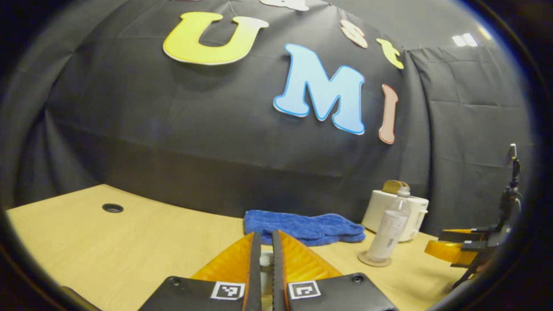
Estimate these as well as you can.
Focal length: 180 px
1. Between the wooden table located at (127, 240) and the point at (138, 86), how far is it? Report lengths in centimeters. Roughly is fine. Just the number.
49
2. Between the point at (346, 160) and the point at (238, 63), how far is it? Report lengths in centimeters. Roughly is fine. Just the number.
54
3. Between the point at (238, 108) and the point at (347, 35), how far is it? Report lengths in centimeters. Roughly is fine. Just the number.
73
